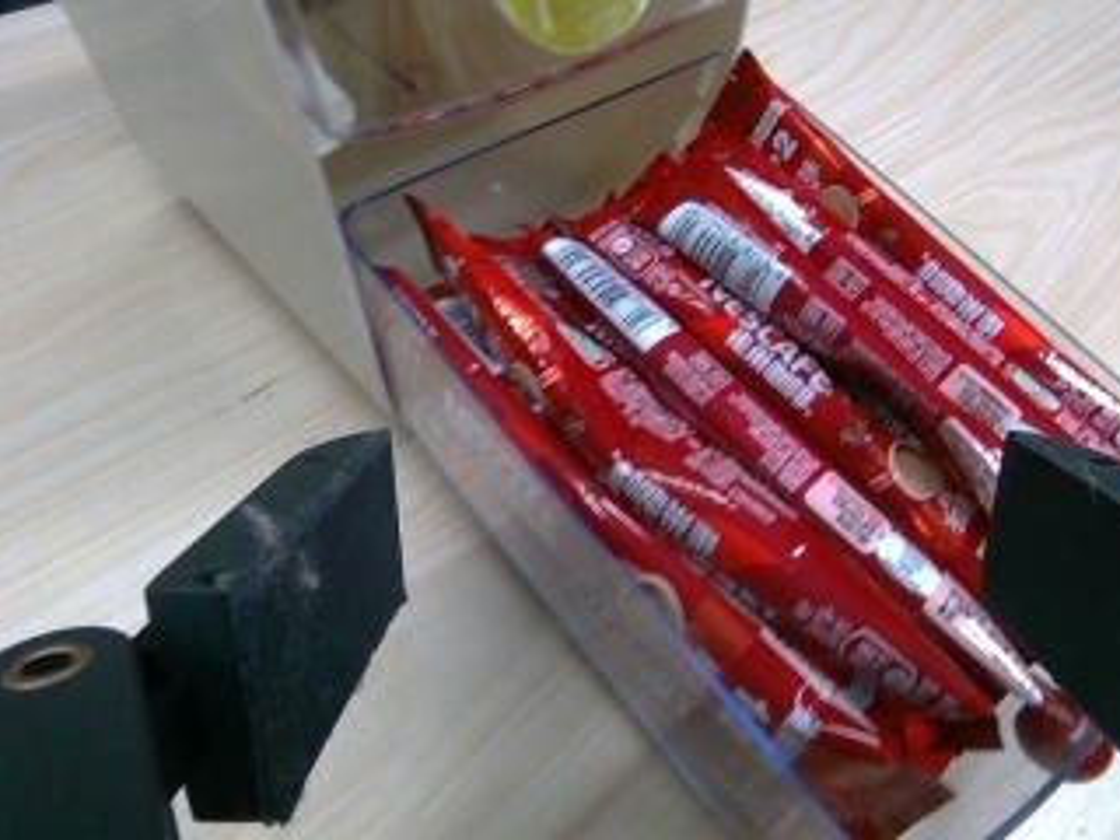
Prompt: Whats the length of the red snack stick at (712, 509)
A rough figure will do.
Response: 113 millimetres

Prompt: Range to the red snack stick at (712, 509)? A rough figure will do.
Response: 133 millimetres

